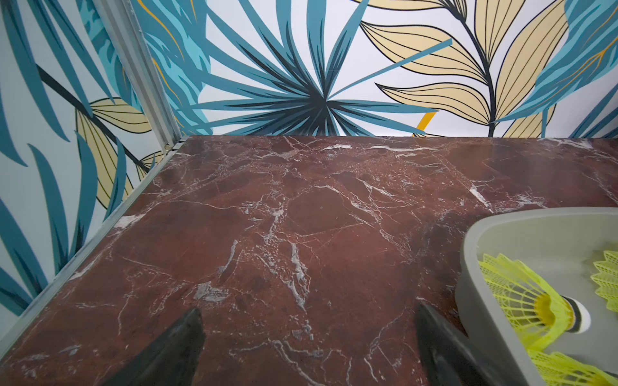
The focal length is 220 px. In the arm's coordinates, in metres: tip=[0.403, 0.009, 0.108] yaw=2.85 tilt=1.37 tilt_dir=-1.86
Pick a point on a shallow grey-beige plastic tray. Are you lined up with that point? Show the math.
Shallow grey-beige plastic tray: at (558, 239)
Spot straight below the gripper: (304, 379)
Error right in the picture ≈ 0.231 m
Error up in the picture ≈ 0.086 m
Picture right, in the arm's axes = (cos(yaw), sin(yaw)) = (cos(2.85), sin(2.85)) = (-0.958, 0.287)
Picture up, in the arm's axes = (-sin(yaw), cos(yaw)) = (-0.287, -0.958)
Move = error right · picture right + error up · picture up = 0.231 · (-0.958, 0.287) + 0.086 · (-0.287, -0.958) = (-0.246, -0.016) m
New position = tip + move = (0.403, 0.009) + (-0.246, -0.016) = (0.157, -0.007) m
Distance to move = √((-0.246)² + (-0.016)²) = 0.247 m
Lined up (within 0.02 m)? 0.247 ≥ 0.02, so no
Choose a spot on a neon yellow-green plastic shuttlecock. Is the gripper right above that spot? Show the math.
Neon yellow-green plastic shuttlecock: at (537, 311)
Spot straight below the gripper: (304, 379)
Error right in the picture ≈ 0.165 m
Error up in the picture ≈ 0.028 m
Picture right, in the arm's axes = (cos(yaw), sin(yaw)) = (cos(2.85), sin(2.85)) = (-0.958, 0.287)
Picture up, in the arm's axes = (-sin(yaw), cos(yaw)) = (-0.287, -0.958)
Move = error right · picture right + error up · picture up = 0.165 · (-0.958, 0.287) + 0.028 · (-0.287, -0.958) = (-0.166, 0.021) m
New position = tip + move = (0.403, 0.009) + (-0.166, 0.021) = (0.237, 0.030) m
Distance to move = √((-0.166)² + 0.021²) = 0.167 m
Lined up (within 0.02 m)? 0.167 ≥ 0.02, so no
